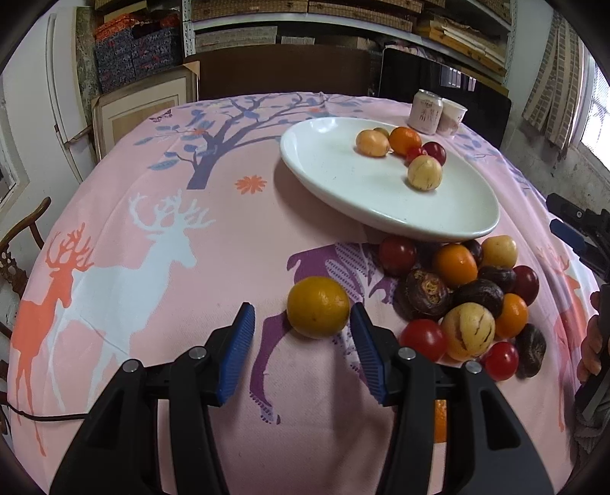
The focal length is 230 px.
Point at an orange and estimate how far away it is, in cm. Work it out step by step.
Pixel: (318, 303)
Endpoints: (318, 276), (318, 338)
Apparent span = 338 - 276 = 62 px
Actual span ~ 3.5 cm
Depth = focal length * actual span / apparent span = 230 * 3.5 / 62 = 13.0 cm
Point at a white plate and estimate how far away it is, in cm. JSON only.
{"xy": [369, 189], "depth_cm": 22.3}
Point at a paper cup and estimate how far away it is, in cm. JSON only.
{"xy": [452, 115], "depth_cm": 36.3}
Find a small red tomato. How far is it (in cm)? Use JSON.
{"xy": [422, 336], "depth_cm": 11.8}
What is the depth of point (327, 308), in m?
0.121
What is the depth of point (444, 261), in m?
0.149
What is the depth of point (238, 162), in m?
0.262
